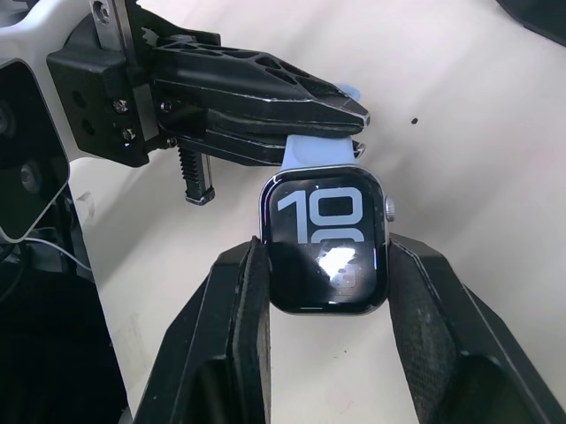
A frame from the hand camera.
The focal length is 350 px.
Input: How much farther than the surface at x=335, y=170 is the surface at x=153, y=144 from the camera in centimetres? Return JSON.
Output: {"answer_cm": 3.3}
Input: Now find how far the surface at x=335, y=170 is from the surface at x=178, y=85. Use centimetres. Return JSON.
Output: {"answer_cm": 6.1}
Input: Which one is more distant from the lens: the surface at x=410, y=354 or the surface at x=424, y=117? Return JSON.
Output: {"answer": "surface at x=424, y=117"}
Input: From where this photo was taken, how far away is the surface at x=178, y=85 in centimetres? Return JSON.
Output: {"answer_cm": 11.5}
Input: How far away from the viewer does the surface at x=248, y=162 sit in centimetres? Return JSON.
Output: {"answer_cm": 12.0}
